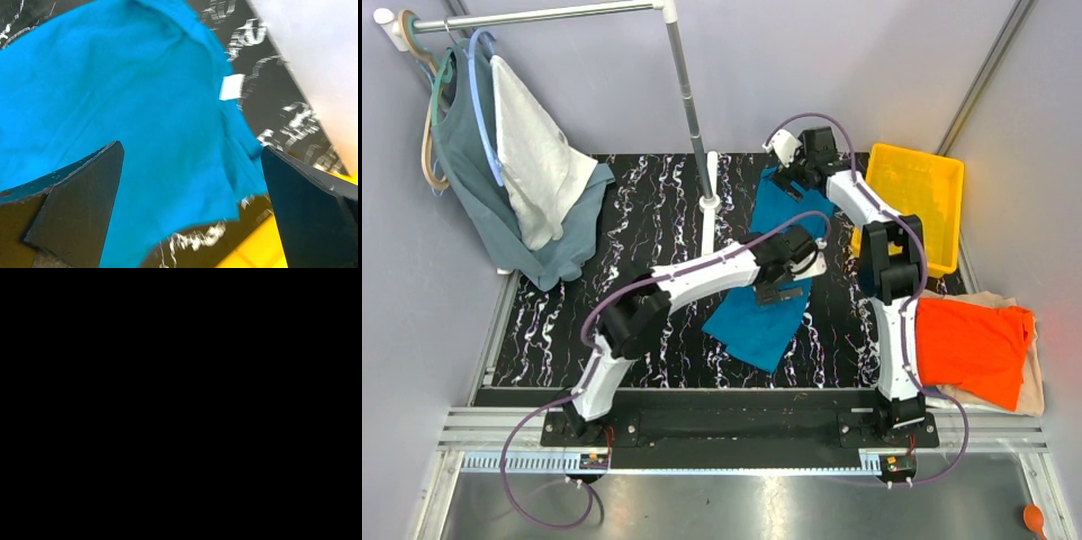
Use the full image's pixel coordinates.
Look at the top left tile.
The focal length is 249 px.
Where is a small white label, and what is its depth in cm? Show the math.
Position in the image: (231, 87)
Opposite edges: (230, 99), (234, 75)
Apparent span = sqrt((234 - 230)^2 + (99 - 75)^2) = 24 px
True span: about 2.5 cm
Depth = focal length * true span / apparent span = 249 * 2.5 / 24 = 25.9 cm
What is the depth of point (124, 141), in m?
0.203
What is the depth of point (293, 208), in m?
0.102
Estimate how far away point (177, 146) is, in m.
0.226
